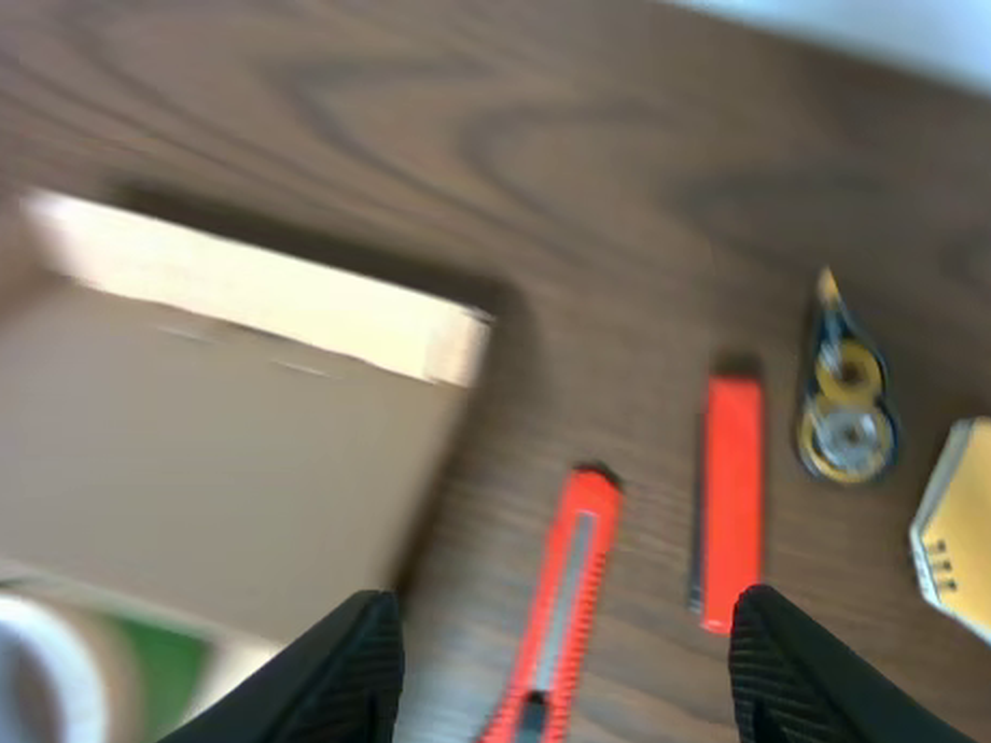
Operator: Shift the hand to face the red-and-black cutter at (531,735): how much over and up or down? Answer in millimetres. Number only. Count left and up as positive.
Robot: 15, -180
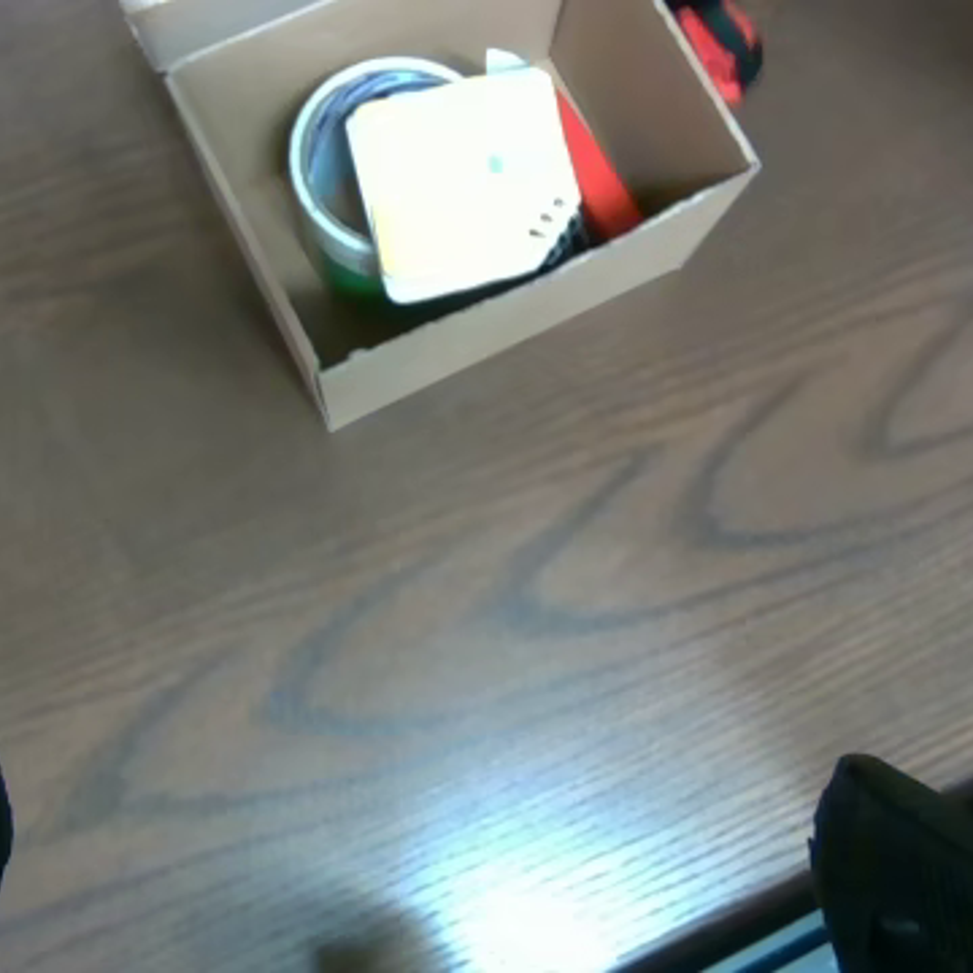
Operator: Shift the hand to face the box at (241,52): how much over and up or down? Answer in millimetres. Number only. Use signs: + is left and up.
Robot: 65, 74
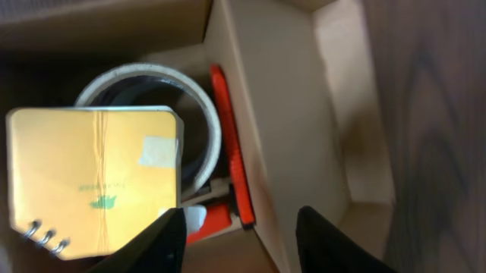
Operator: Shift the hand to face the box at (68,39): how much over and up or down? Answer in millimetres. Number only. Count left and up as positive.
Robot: 100, 63
